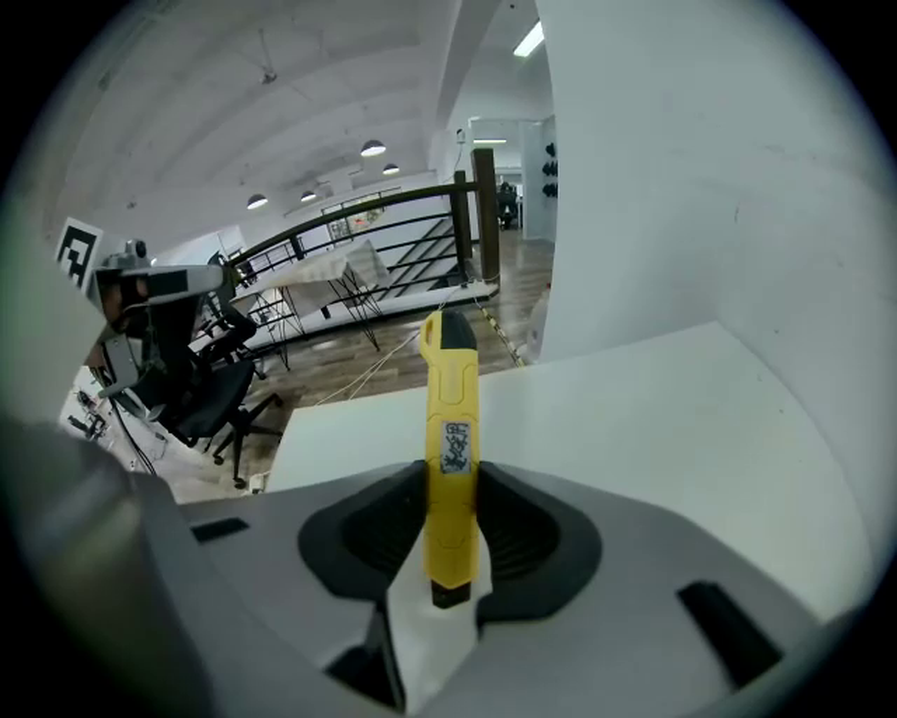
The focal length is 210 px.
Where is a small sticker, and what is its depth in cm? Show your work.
Location: (456, 432)
Opposite edges: (455, 422), (455, 473)
Size in the image = 473 − 422 = 51 px
Physical size ≈ 2.5 cm
Distance = focal length × physical size ÷ size in the image = 210 × 2.5 ÷ 51 = 10.3 cm
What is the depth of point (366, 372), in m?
1.483
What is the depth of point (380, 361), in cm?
155.4
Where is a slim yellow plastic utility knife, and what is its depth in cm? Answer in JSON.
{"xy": [446, 337], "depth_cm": 11.4}
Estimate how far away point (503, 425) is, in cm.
16.2
